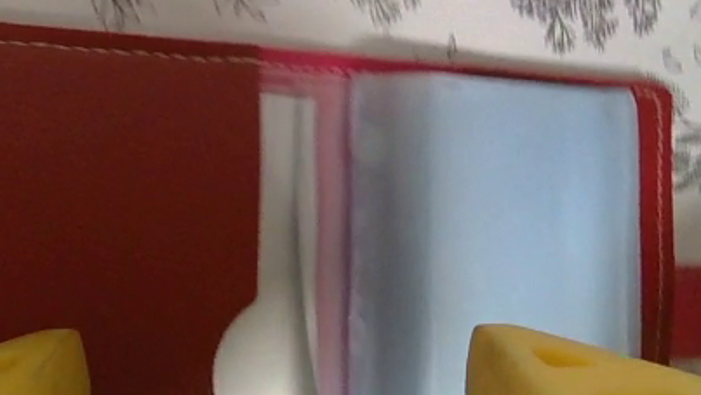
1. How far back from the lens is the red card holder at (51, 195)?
97 mm.
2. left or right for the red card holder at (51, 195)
Left.
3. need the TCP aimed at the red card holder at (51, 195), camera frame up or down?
Up.
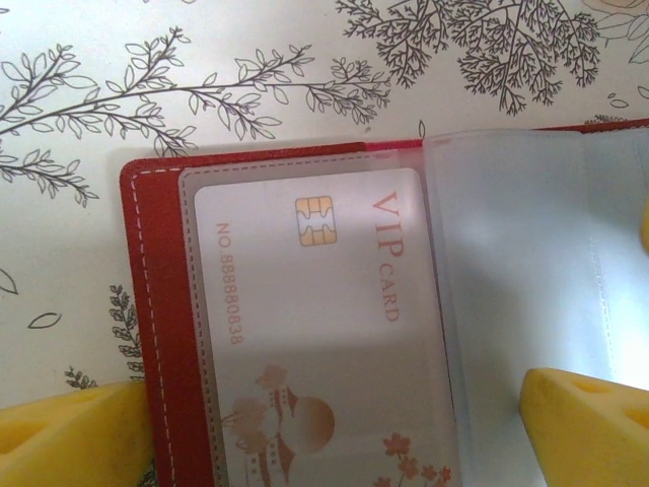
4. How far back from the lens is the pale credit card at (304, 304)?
92 mm.
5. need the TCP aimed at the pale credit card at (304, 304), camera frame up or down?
Up.
